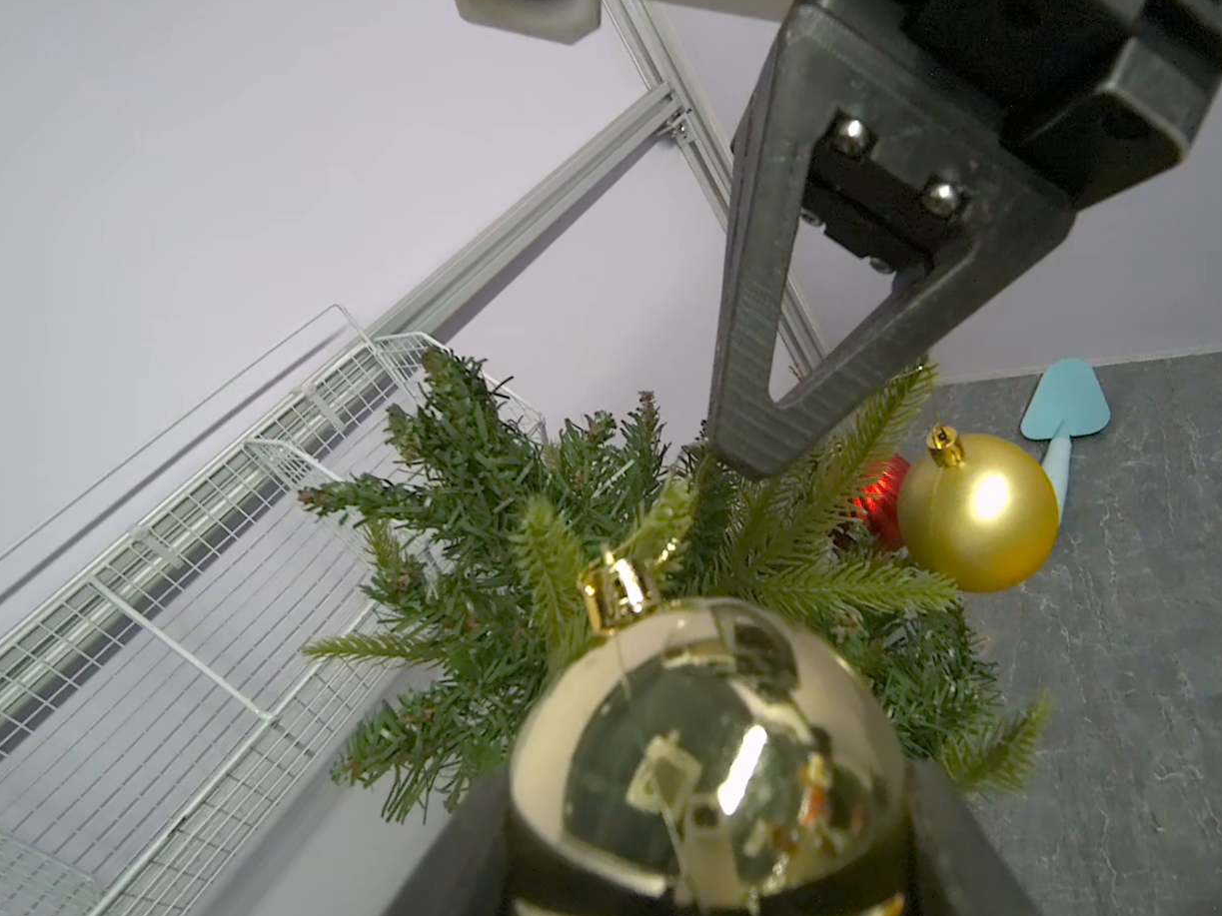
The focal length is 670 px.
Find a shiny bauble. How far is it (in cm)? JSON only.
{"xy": [707, 831], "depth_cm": 6.7}
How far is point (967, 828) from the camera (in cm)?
7.3
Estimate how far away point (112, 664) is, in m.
0.415
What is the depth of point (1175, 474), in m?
0.525
